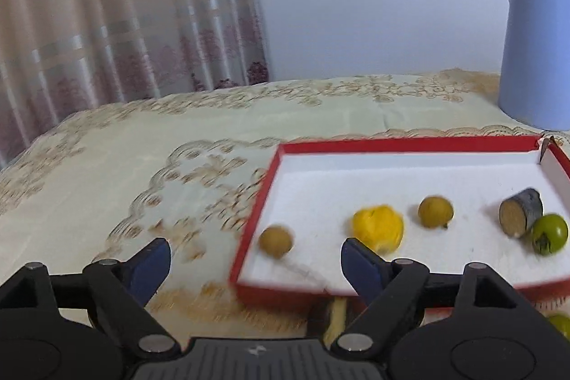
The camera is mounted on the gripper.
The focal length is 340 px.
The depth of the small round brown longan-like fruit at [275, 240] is 26 cm.
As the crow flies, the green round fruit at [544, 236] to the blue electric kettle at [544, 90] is 28 cm.
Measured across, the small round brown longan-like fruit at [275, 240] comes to 3 cm.
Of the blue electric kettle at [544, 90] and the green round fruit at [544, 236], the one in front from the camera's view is the green round fruit.
